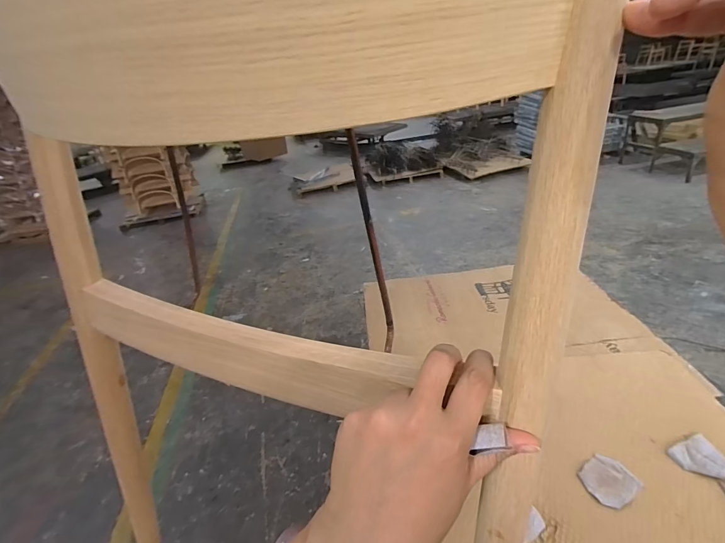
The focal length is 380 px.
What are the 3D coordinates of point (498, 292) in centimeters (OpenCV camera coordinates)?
(61.9, 9.6, 171.0)

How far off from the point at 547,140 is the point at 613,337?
144.6 centimetres

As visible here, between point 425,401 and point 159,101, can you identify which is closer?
point 159,101

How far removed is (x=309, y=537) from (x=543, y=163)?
0.26 metres

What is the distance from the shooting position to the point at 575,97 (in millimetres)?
190

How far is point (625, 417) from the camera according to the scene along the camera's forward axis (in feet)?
3.51

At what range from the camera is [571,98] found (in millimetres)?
191

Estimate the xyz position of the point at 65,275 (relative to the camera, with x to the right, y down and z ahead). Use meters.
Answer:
(-0.329, 0.005, 0.417)

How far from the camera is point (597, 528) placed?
844mm

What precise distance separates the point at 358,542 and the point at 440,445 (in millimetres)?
72

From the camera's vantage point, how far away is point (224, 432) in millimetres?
1924

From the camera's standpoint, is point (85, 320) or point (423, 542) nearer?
point (423, 542)

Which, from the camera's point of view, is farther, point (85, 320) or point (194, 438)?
point (194, 438)

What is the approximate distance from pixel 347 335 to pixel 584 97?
2426 millimetres

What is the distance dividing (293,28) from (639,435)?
4.181 ft

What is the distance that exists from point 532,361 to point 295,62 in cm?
21.6

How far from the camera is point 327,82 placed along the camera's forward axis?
0.18m

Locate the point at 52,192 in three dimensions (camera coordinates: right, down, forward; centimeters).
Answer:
(-31.9, -8.1, 38.8)

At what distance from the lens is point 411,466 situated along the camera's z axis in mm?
222

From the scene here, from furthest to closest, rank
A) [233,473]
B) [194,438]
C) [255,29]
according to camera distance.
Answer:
[194,438], [233,473], [255,29]

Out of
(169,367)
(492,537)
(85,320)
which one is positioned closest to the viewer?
(492,537)

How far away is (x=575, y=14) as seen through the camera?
18.3 centimetres

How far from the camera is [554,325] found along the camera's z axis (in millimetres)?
229
